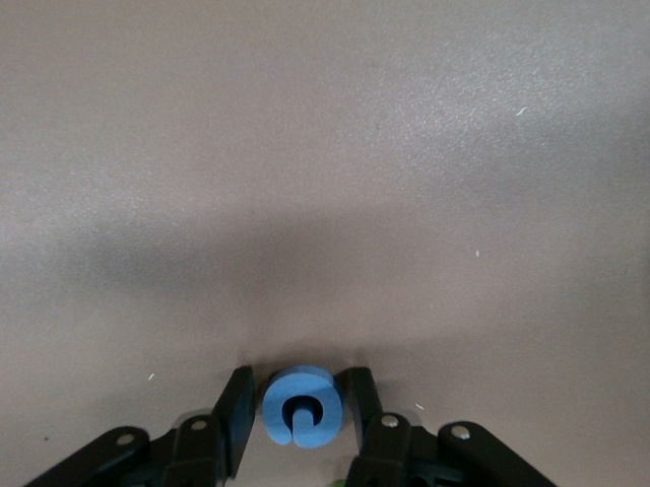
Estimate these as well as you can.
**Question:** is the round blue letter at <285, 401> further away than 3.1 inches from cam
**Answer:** yes

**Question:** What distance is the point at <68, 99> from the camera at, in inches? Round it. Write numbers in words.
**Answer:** six inches

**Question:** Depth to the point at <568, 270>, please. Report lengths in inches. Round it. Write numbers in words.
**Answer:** six inches

